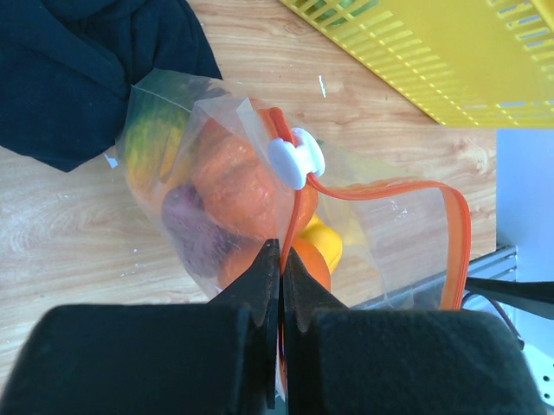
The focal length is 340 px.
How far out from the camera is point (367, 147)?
452mm

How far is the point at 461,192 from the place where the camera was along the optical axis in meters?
0.565

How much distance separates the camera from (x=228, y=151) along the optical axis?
172 mm

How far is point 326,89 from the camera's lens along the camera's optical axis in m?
0.411

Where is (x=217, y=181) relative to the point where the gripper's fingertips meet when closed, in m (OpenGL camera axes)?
(-0.034, 0.034, -0.031)

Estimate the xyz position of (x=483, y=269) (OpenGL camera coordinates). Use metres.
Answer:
(0.370, -0.108, -0.617)

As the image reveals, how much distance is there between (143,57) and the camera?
0.901 feet

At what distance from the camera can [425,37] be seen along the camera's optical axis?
32.2cm

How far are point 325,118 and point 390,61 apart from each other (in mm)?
97

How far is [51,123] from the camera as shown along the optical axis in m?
0.230

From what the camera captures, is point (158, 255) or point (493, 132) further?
point (493, 132)

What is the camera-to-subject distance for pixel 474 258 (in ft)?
1.977

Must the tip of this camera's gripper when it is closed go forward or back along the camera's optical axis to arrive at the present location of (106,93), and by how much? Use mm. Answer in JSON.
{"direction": "forward", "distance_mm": 88}

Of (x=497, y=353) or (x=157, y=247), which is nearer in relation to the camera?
(x=497, y=353)

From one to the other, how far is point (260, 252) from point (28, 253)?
256mm

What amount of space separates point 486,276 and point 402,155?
0.321 m

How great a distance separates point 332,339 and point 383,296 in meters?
0.495

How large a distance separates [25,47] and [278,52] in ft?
0.807

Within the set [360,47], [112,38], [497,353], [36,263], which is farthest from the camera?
[360,47]

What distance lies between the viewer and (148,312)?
0.034 metres

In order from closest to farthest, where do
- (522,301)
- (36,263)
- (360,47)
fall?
(522,301) < (36,263) < (360,47)

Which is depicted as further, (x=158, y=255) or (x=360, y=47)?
(x=360, y=47)

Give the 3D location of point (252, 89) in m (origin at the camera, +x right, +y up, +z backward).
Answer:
(-0.033, 0.131, -0.365)

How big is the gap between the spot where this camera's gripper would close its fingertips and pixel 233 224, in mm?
41

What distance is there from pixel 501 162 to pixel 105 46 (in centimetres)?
68.9

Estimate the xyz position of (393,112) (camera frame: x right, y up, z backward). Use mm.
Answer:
(155, 136, -469)

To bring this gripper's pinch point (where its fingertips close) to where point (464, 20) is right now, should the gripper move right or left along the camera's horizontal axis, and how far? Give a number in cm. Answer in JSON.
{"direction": "right", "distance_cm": 15.3}
